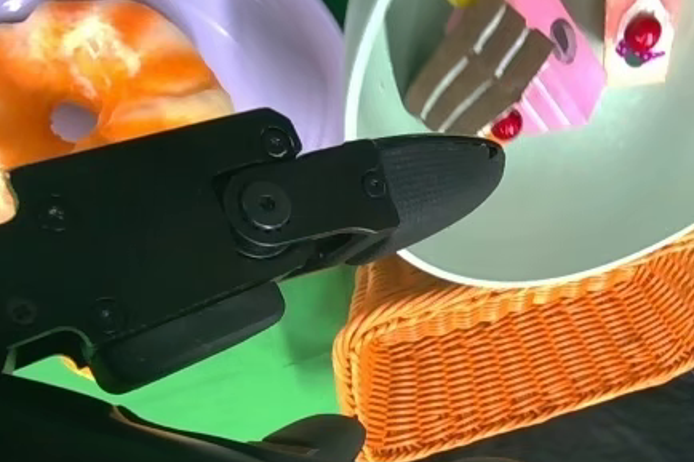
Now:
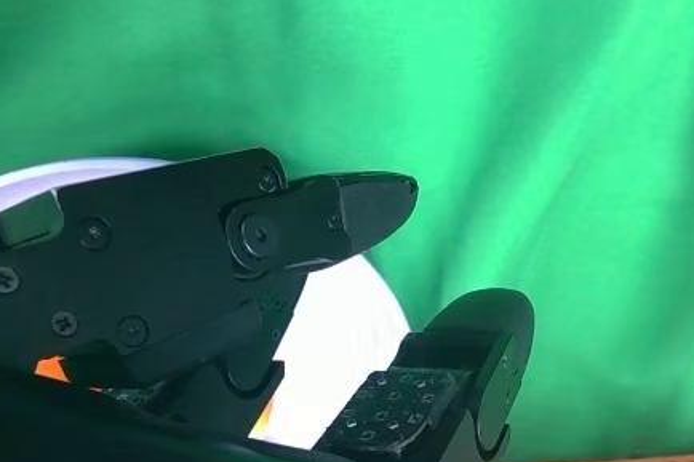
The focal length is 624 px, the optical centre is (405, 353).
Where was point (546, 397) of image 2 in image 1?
hidden
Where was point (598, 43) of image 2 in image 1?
out of view
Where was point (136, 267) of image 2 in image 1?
on the gripper
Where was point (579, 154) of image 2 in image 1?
out of view
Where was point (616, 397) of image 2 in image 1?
hidden
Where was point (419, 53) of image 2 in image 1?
out of view
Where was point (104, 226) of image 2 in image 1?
on the gripper
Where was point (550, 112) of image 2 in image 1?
out of view
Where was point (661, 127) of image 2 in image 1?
out of view
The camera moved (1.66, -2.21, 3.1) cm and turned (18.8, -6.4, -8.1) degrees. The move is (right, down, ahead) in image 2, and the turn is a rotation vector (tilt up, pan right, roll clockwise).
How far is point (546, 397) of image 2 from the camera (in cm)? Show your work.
In image 1: hidden, so can't triangulate
Depth ~ 30.5 cm
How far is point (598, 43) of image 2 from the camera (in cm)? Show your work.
In image 1: out of view, so can't triangulate
Depth ~ 20.6 cm
